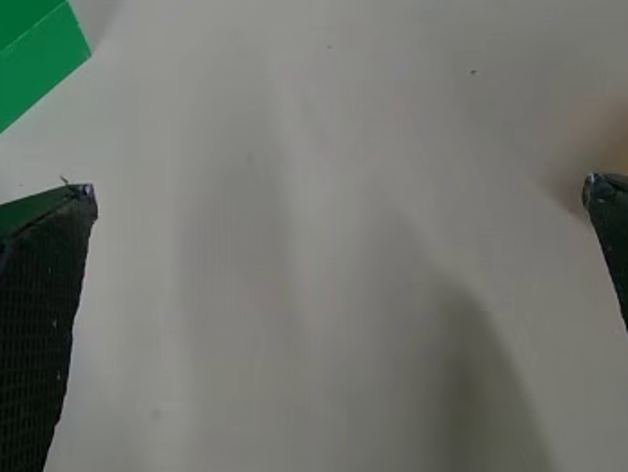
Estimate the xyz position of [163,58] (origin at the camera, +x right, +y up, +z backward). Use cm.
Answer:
(-3.7, 4.3, -17.0)

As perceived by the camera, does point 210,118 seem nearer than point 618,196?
No

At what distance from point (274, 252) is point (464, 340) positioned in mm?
39

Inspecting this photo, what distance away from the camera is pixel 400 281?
13.4 centimetres

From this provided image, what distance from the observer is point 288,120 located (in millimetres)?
157

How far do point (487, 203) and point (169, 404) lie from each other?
7.1 cm

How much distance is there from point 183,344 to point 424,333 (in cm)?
4.3

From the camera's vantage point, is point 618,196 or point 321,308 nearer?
point 618,196

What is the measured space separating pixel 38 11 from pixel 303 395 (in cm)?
9.8

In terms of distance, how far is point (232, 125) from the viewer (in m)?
0.157

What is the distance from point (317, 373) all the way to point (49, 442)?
5.4 centimetres

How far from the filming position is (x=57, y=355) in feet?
0.276

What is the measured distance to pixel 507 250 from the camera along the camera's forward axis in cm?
13.6

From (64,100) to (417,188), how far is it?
85 mm

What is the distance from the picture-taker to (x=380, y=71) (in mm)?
162

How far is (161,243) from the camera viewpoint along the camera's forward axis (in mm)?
141

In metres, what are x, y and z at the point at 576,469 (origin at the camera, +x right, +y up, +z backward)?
(0.040, -0.035, -0.114)

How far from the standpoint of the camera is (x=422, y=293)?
0.132 m

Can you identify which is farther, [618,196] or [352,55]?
[352,55]

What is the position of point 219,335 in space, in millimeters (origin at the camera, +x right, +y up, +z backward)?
(-17, -18, -130)

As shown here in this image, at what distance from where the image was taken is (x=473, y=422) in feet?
0.391
